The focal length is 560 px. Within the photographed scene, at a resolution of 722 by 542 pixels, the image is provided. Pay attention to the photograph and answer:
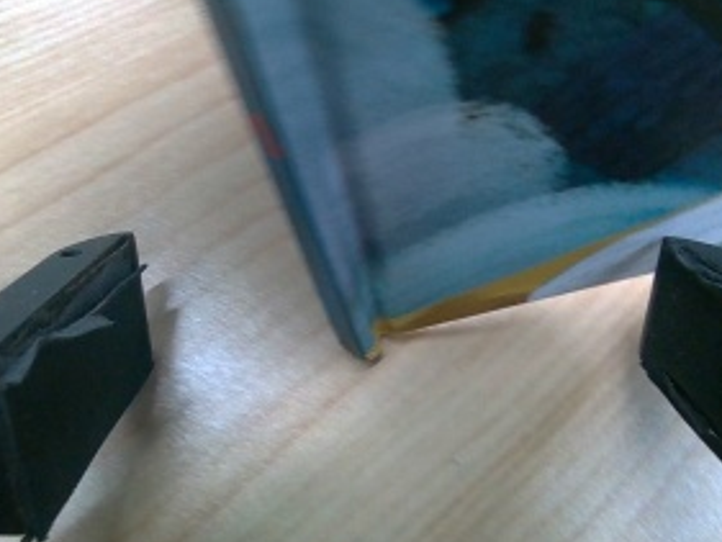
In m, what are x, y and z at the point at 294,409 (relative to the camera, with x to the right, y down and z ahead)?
(-0.012, 0.024, 0.098)

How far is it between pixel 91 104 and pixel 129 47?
0.054 feet

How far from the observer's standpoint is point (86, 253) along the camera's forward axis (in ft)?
0.257

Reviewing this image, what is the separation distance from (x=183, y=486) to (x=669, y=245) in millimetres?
86

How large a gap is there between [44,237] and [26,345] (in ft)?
0.157

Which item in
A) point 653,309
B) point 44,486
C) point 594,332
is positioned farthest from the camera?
point 594,332

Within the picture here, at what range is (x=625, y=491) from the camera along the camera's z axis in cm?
10.0

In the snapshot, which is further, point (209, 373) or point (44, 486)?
point (209, 373)

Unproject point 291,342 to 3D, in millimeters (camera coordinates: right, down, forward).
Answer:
(-13, 13, 102)

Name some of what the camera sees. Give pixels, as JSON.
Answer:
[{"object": "book", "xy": [587, 124]}]

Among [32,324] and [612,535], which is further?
[612,535]

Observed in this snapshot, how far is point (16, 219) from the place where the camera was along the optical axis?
0.103m

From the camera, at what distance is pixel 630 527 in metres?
0.098

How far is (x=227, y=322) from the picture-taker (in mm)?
102

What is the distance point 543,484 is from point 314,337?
48mm

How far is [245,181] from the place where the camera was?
4.43 inches

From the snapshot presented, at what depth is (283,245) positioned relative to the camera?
4.28 inches

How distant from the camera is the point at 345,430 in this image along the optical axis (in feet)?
0.320
